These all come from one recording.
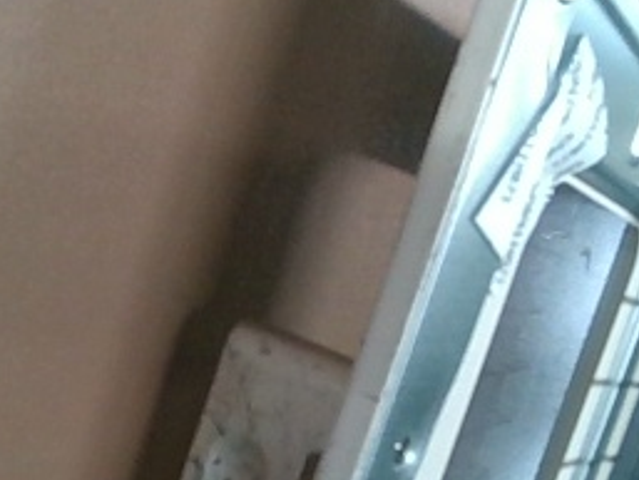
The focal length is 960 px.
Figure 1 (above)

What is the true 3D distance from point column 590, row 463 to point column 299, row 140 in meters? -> About 0.15 meters, straight-line.
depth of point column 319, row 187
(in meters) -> Looks like 0.20 meters.
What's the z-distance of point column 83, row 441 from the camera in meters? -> Its depth is about 0.16 meters.
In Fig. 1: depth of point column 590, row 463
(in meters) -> Its depth is about 0.28 meters.
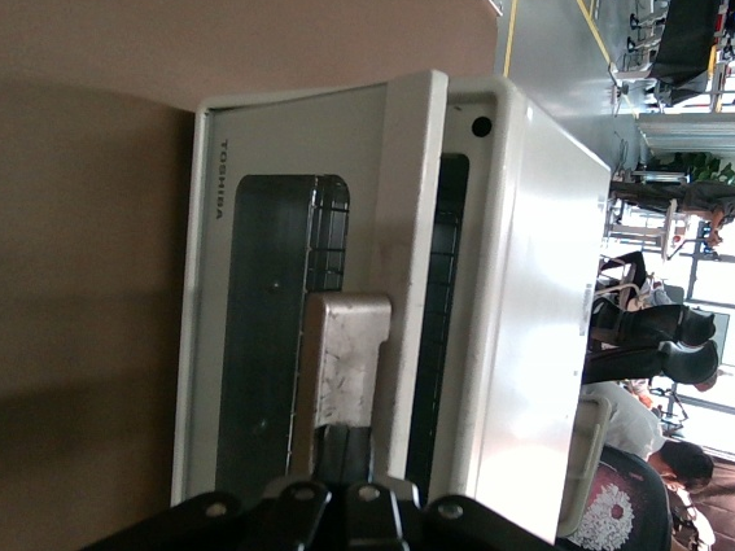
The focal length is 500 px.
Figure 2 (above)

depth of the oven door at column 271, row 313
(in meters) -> The depth is 0.26 meters.
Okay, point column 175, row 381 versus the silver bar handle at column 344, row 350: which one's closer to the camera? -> Closer: the silver bar handle at column 344, row 350
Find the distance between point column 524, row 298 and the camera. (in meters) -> That's 0.21 meters.
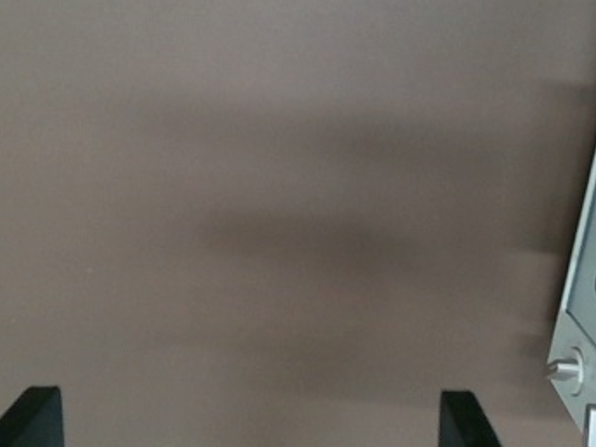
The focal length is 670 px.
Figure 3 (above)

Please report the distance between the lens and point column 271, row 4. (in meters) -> It's 0.52 meters away.
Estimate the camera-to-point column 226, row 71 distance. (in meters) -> The depth is 0.54 meters.
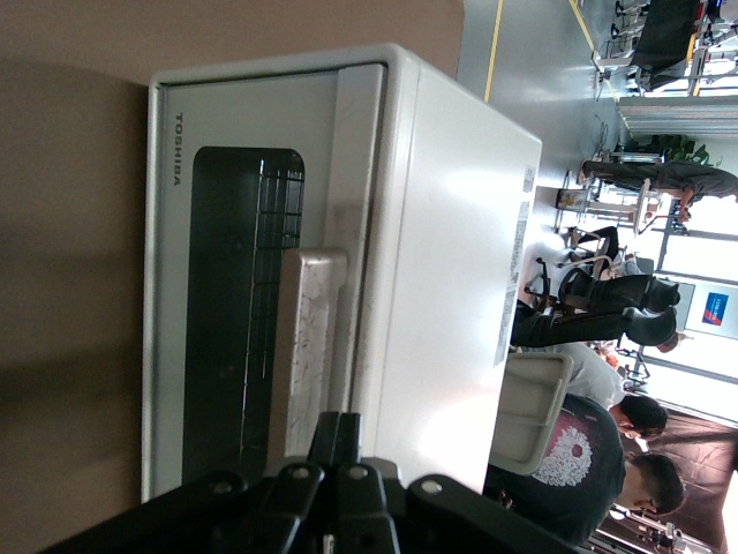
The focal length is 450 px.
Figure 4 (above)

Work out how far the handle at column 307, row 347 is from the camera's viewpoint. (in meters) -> 0.18 meters from the camera.
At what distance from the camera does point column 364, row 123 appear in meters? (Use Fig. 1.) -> About 0.21 meters.
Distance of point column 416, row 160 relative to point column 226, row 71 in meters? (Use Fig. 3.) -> Straight line: 0.18 meters.
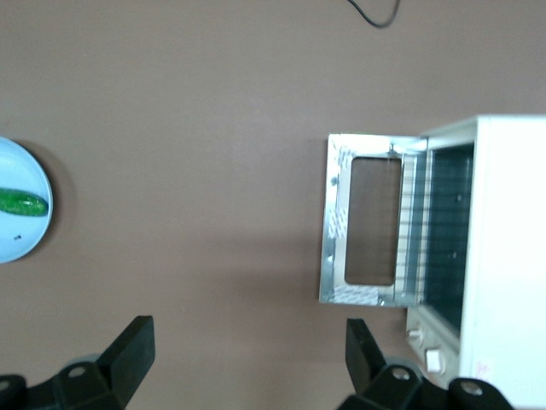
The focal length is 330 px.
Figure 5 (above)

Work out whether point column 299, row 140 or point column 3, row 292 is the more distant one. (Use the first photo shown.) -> It's point column 299, row 140.
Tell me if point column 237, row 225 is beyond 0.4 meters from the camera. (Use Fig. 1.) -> No.
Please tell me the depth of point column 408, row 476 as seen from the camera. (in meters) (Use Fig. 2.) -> Depth: 0.21 meters.
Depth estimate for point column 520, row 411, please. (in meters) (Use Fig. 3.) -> I'd estimate 0.64 meters.
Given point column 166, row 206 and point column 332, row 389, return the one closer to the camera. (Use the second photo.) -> Point column 332, row 389 is closer to the camera.
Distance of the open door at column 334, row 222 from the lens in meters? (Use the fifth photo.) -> I'd estimate 0.57 meters.
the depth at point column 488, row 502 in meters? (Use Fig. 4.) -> About 0.10 meters.
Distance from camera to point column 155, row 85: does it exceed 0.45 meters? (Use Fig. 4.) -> No.
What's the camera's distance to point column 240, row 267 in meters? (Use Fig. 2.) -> The depth is 0.27 meters.
